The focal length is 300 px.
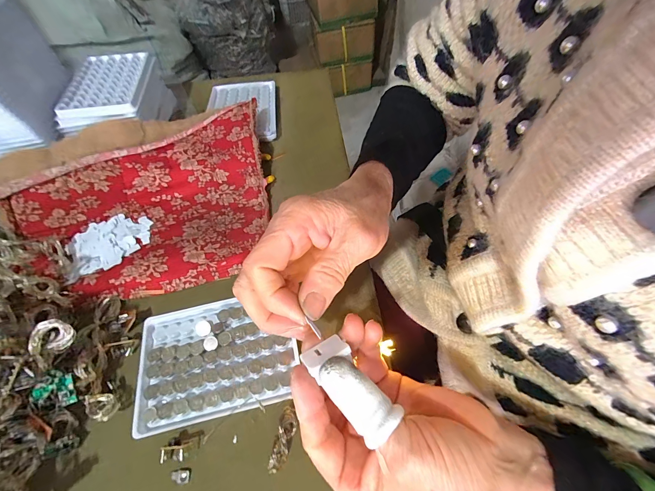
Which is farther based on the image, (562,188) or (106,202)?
(106,202)

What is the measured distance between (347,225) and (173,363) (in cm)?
18.9

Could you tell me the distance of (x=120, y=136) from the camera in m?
0.350

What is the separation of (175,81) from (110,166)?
1.354 meters

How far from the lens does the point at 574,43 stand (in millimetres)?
151

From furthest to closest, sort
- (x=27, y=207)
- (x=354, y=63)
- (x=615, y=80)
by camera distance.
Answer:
1. (x=354, y=63)
2. (x=27, y=207)
3. (x=615, y=80)

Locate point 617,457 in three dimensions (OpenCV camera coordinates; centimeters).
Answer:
(20.9, 15.3, 21.8)

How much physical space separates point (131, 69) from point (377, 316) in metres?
0.438

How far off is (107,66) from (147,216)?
0.767 feet

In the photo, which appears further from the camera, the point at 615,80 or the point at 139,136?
the point at 139,136

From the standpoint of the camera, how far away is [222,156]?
34.9cm

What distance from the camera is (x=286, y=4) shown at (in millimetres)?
2191

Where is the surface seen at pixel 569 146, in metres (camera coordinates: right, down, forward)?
(0.094, -0.039, 0.118)

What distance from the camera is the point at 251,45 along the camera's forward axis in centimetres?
142.6

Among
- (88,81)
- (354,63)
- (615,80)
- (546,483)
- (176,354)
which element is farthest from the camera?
(354,63)

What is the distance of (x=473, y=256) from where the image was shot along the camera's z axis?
221mm

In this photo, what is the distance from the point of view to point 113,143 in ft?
1.134

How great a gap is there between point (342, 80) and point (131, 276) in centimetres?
169.5

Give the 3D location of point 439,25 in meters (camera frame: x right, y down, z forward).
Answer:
(0.098, -0.193, 0.265)

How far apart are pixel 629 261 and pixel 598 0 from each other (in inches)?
4.83

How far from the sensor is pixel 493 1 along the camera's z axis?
0.186 meters

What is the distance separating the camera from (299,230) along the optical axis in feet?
0.565

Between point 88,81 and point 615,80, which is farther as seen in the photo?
point 88,81
